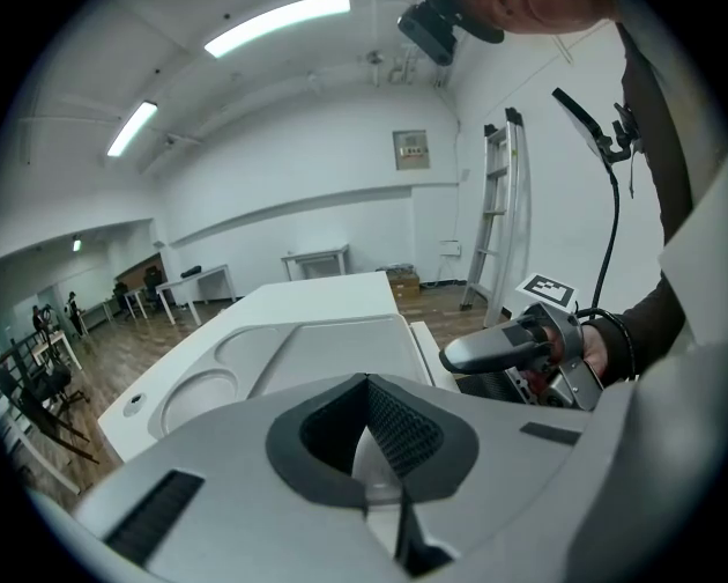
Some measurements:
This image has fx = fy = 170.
Camera distance of the point at (466, 258)?
Options: 3.43 meters | 2.16 meters
-> 2.16 meters
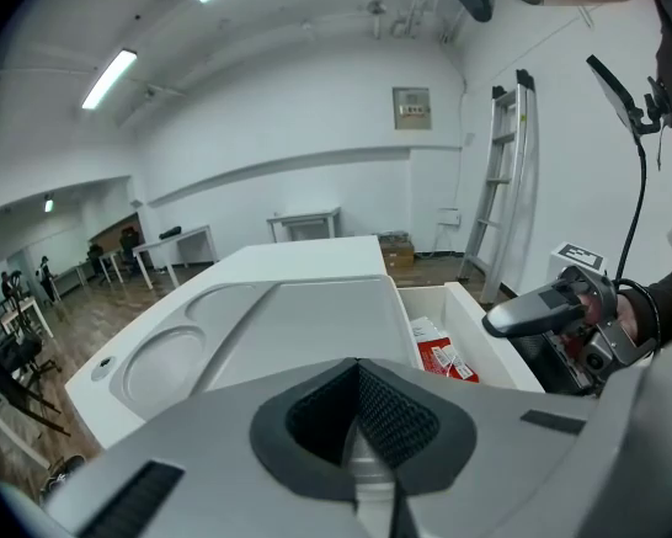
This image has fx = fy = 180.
Camera distance of the point at (331, 200)?
Options: 2.42 meters | 1.47 meters | 0.89 meters
-> 2.42 meters
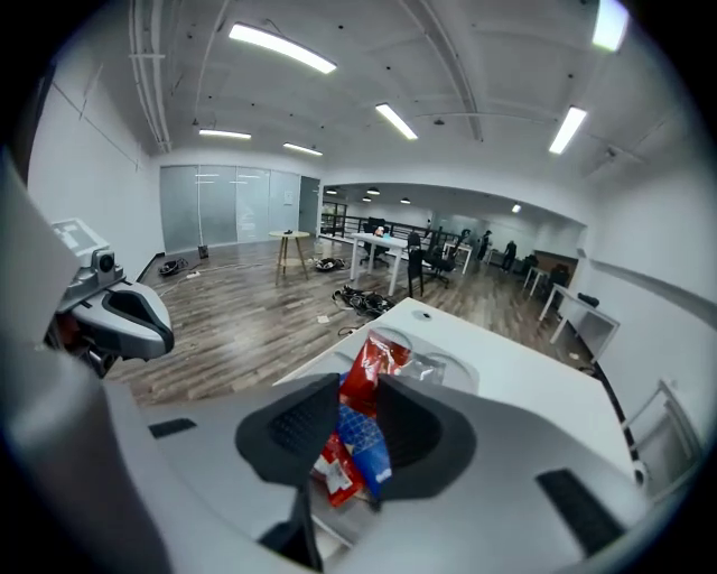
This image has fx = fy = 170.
Camera distance of the point at (213, 232)?
Options: 2.54 meters | 3.60 meters
-> 3.60 meters
